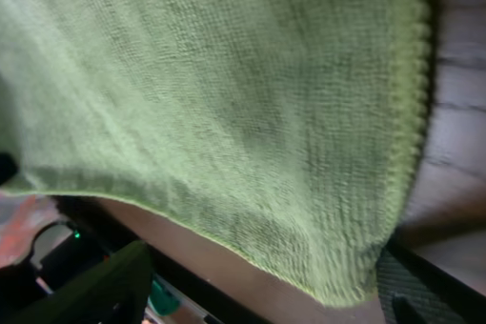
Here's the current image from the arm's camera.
The side of the gripper that the green cloth near (208, 100) is on is the left.
Looking through the camera, the green cloth near (208, 100) is about nine centimetres away.
In the end effector frame, the vertical misalignment between the approach axis and the green cloth near (208, 100) is five centimetres up.
